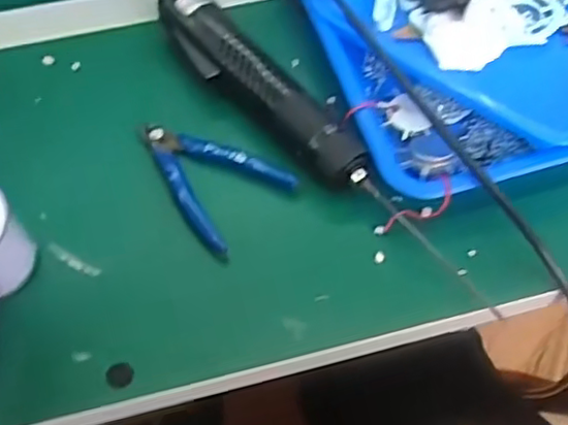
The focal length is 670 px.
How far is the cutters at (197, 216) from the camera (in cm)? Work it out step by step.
Endpoints: (144, 131), (296, 190)
Physical size ≈ 10.8 cm
Size in pixels = √((296 − 144)² + (190 − 131)²) = 163 px
Distance from the camera = focal length × physical size ÷ size in pixels = 670 × 10.8 ÷ 163 = 44.4 cm
